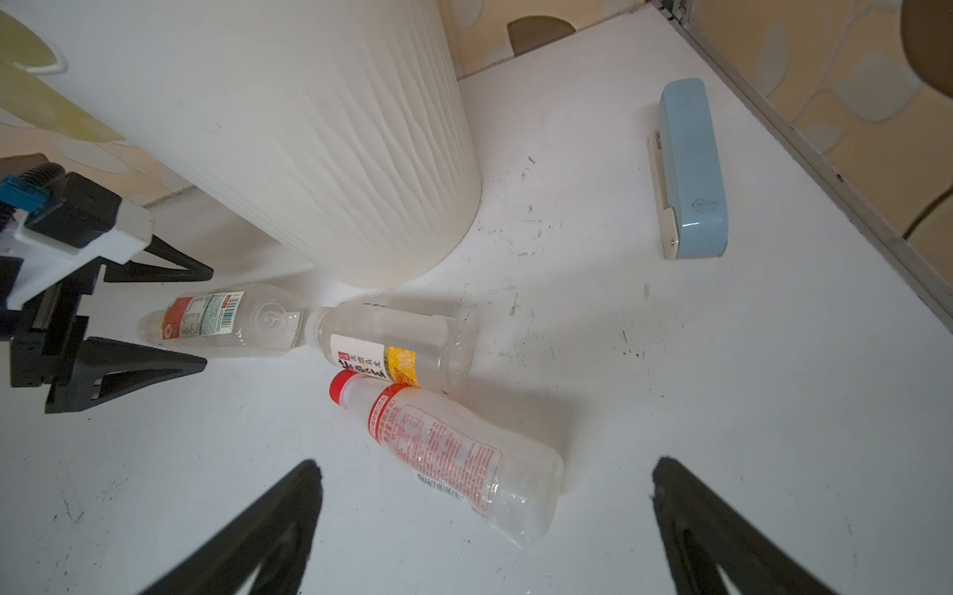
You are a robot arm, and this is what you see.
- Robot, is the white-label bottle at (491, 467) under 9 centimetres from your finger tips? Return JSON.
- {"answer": false}
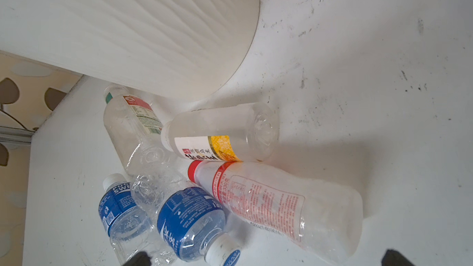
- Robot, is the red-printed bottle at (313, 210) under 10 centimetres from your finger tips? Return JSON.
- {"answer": true}
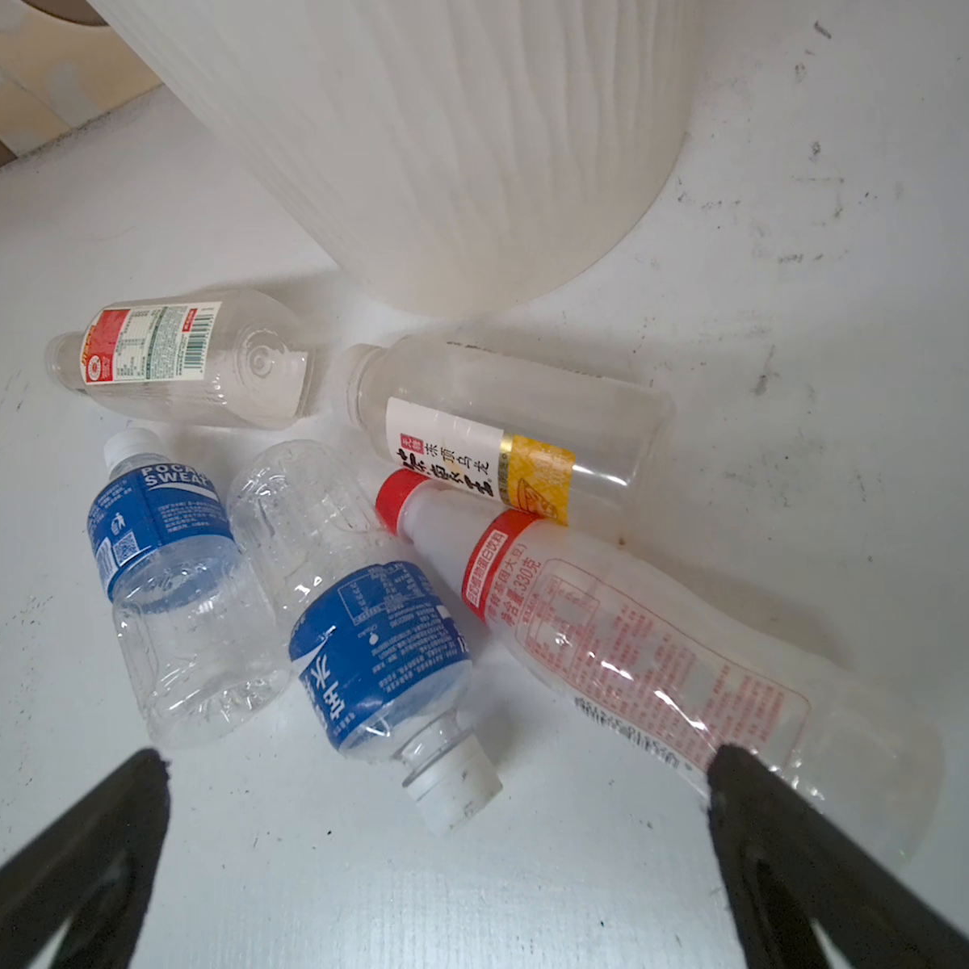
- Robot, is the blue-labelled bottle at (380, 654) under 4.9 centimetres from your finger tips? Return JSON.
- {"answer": false}
